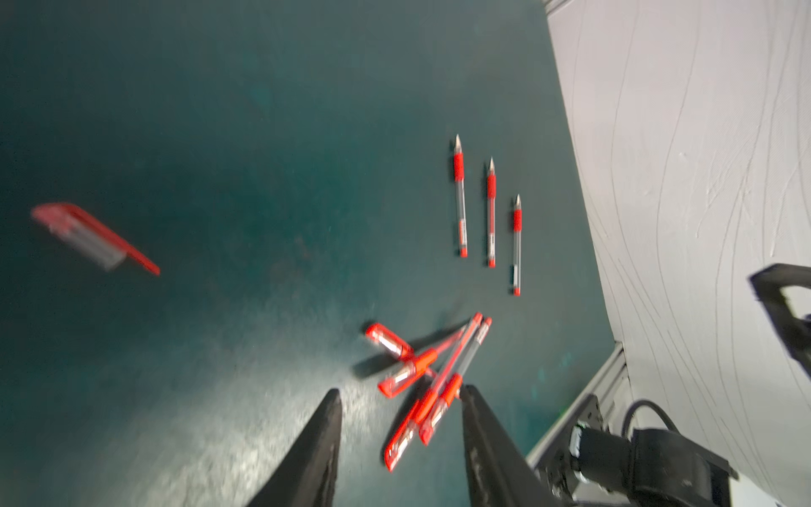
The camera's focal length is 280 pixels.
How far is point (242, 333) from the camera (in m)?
0.178
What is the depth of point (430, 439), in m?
0.237
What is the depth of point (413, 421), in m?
0.239
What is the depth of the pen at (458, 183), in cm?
31.4
